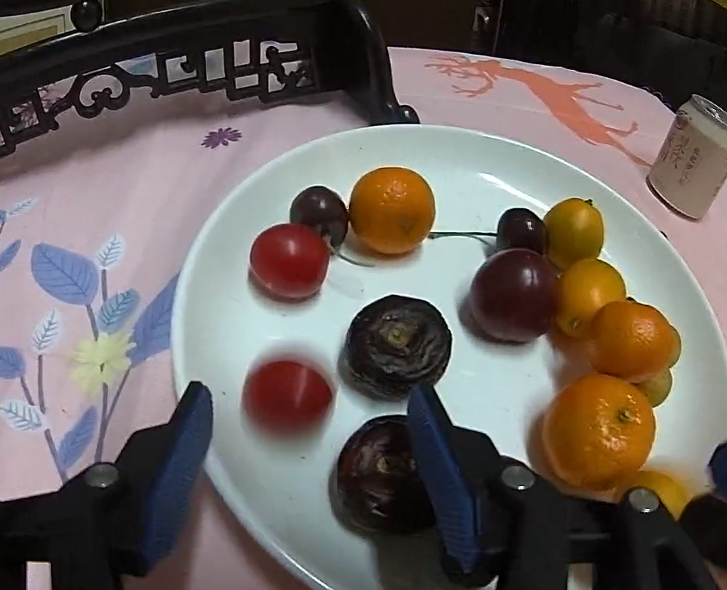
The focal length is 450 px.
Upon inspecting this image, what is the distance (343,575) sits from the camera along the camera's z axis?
0.348ft

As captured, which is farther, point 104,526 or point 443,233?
point 443,233

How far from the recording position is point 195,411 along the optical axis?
0.338ft

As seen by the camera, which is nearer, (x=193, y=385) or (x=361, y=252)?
(x=193, y=385)

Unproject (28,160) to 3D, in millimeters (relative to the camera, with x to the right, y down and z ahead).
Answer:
(-229, -92, 235)

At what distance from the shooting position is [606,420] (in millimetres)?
134

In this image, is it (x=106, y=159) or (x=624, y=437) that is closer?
(x=624, y=437)

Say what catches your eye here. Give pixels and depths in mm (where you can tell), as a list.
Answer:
- pale drink can (694,167)
- blurred red tomato (289,394): 135 mm
- white plate (461,149): 253 mm
- black carved screen (90,89): 220 mm

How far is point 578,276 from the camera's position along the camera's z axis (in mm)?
184

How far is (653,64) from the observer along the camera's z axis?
93.2cm

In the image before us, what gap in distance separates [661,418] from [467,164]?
0.18m

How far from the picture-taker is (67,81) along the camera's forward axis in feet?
0.69

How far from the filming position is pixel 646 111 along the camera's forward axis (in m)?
0.43

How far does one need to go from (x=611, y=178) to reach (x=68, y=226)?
383 millimetres

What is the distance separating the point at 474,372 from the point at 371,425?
61 mm

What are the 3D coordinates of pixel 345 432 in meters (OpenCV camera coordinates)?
(-0.006, 0.050, 0.160)

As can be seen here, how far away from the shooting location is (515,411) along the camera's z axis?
0.570ft

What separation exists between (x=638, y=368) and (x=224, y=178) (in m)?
0.24
